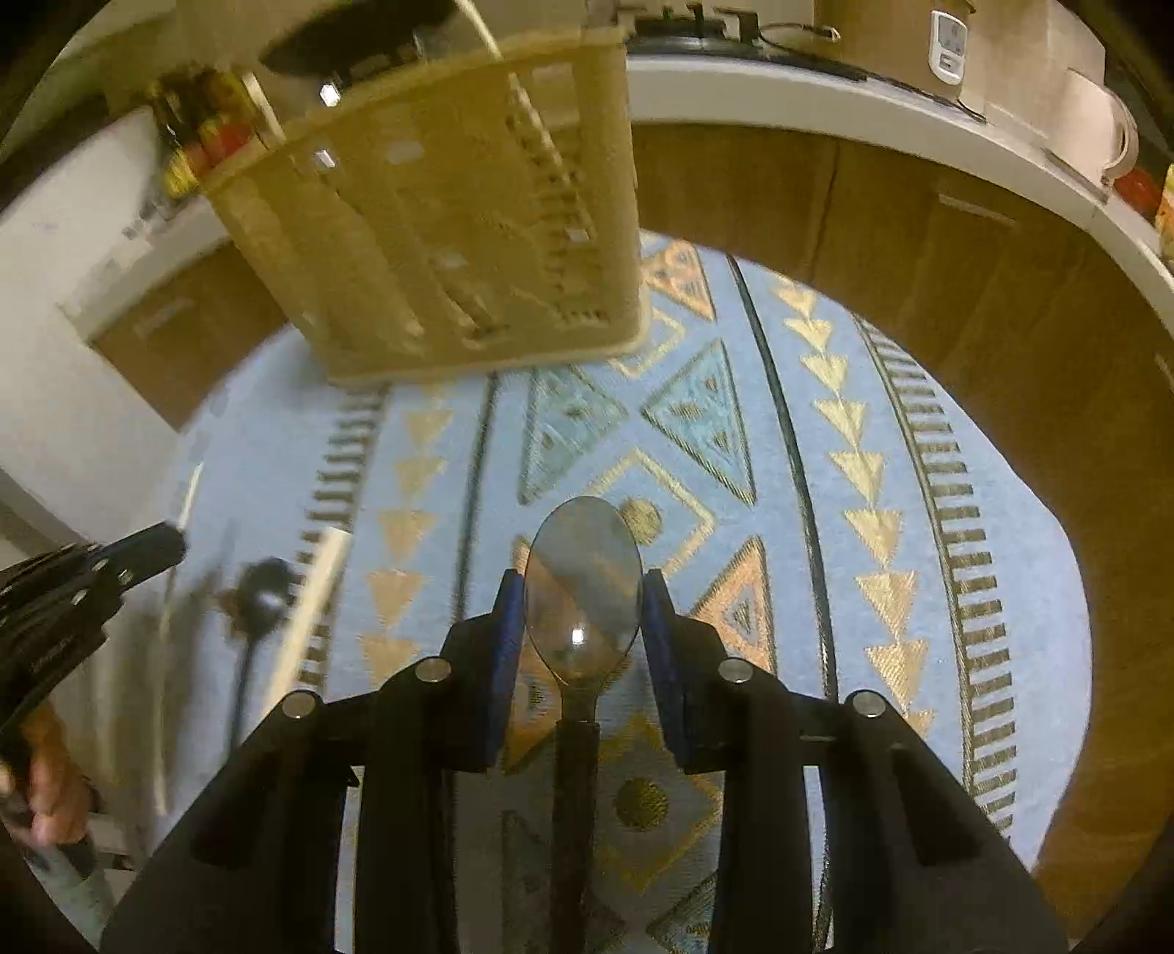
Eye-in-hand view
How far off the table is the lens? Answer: 154 millimeters
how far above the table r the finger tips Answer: 25 millimeters
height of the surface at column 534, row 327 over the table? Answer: 23 millimeters
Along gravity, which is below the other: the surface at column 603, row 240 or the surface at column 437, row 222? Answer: the surface at column 603, row 240
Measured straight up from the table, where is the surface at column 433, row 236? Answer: 79 millimeters
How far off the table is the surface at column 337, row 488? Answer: 0 millimeters
